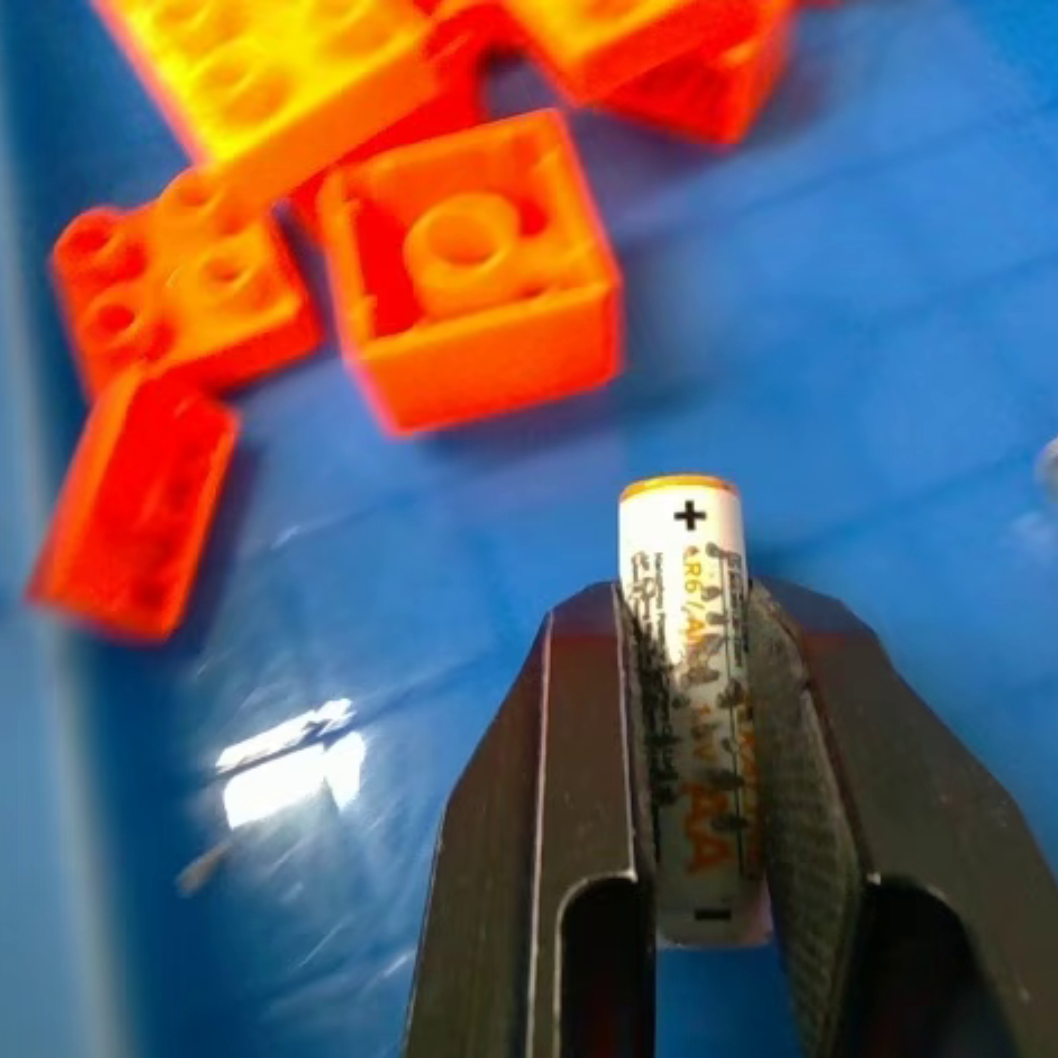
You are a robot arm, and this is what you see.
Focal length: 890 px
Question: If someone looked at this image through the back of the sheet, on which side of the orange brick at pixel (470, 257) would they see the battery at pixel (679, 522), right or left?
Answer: left

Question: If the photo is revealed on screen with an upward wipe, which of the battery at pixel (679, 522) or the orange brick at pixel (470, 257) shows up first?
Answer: the battery

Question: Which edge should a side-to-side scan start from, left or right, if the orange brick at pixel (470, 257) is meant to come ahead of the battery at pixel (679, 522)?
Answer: left

